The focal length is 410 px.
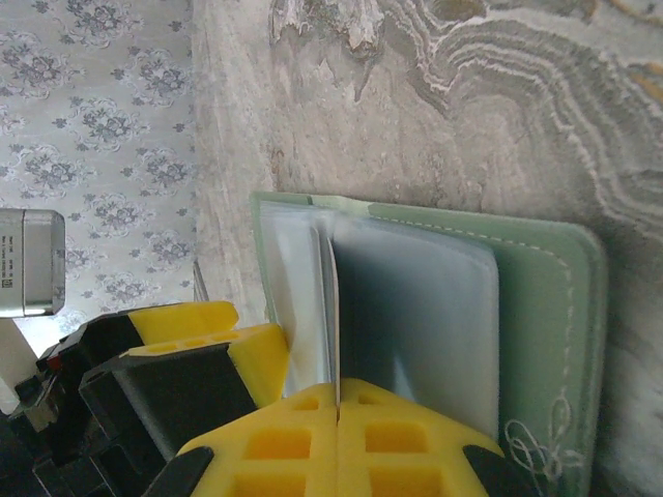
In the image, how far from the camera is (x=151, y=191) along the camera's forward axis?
538 mm

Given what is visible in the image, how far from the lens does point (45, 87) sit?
1.449 ft

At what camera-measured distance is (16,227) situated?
0.152 meters

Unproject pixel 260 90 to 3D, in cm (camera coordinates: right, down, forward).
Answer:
(-3.7, -8.1, 20.7)

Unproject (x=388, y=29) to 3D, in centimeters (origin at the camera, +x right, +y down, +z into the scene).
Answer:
(1.4, -5.4, 10.0)

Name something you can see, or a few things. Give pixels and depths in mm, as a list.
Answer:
- pale green card holder (539, 311): 66 mm

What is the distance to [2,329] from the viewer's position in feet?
0.547

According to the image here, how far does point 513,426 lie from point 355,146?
0.083m

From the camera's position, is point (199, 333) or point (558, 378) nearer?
point (558, 378)

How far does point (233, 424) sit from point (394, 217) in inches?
2.32

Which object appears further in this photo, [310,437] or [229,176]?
[229,176]

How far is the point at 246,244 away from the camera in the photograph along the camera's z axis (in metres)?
0.267

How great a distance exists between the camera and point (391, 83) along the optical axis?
0.332ft

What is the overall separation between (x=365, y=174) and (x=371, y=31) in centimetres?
3.8

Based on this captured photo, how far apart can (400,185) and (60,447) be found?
14.9 centimetres

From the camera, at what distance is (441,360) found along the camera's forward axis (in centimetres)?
8.7

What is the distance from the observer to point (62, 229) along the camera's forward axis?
16.6 cm

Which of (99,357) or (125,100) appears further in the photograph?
(125,100)
